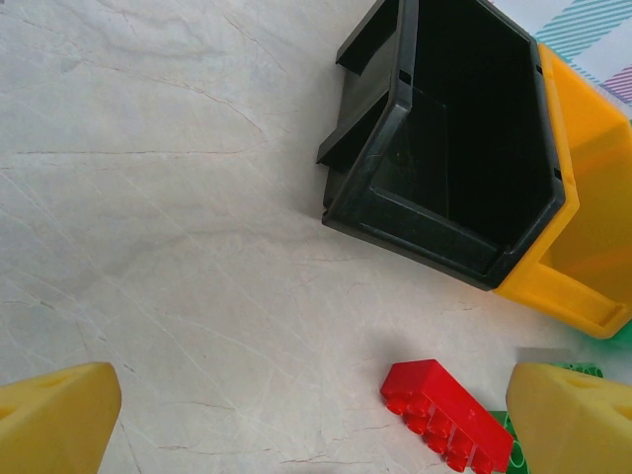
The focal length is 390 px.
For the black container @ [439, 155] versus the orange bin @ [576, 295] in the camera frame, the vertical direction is up.
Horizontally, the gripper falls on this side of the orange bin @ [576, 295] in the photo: left
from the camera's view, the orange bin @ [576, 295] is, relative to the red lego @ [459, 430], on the right.
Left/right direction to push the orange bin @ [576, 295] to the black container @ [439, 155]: left.
